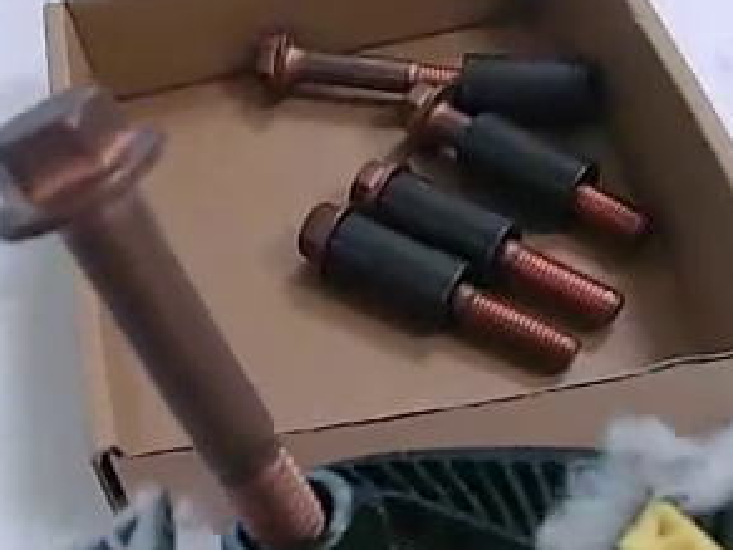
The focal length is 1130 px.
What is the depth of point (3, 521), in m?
0.267
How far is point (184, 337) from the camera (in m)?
0.113
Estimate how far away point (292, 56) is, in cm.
32.7
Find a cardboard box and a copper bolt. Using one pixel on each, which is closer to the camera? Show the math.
Cardboard box: pixel (721, 320), depth ≈ 25.6 cm
Copper bolt: pixel (287, 64), depth ≈ 32.7 cm
Compare the depths: 25.6 < 32.7
Closer to the camera: cardboard box
